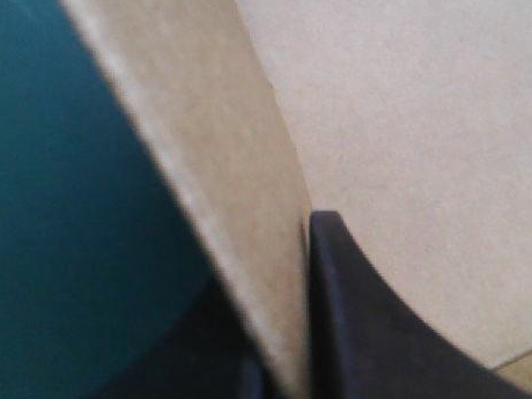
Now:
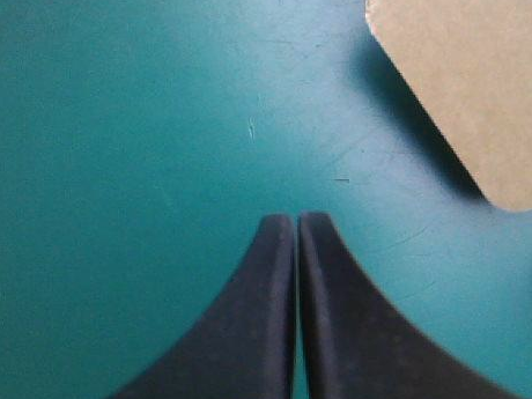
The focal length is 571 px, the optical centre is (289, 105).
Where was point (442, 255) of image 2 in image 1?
out of view
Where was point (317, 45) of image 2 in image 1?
out of view
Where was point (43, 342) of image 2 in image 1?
out of view
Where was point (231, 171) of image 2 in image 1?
out of view
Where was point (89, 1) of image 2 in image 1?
out of view
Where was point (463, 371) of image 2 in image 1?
on the gripper
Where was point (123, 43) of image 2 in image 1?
out of view
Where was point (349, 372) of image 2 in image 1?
on the gripper
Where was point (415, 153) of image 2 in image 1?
out of view
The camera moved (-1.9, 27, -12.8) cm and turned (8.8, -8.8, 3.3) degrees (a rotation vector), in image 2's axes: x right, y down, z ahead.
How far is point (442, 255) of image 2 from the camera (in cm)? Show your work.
Match in image 1: out of view, so can't triangulate
Depth ≈ 27.7 cm
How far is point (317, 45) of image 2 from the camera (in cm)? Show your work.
Match in image 1: out of view, so can't triangulate
Depth ≈ 28.6 cm
